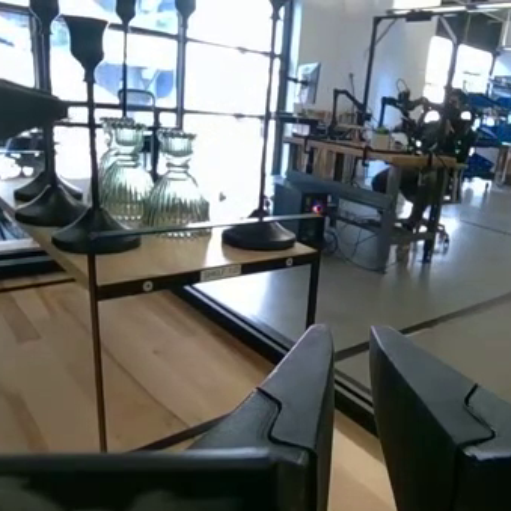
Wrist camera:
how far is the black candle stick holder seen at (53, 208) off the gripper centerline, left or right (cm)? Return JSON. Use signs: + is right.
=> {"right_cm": -24.8}
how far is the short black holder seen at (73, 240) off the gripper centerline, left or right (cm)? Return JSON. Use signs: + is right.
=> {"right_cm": -20.0}
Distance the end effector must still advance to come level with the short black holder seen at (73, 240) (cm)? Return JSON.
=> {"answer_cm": 27.0}
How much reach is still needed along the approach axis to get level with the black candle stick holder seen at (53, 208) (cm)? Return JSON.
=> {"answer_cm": 33.9}
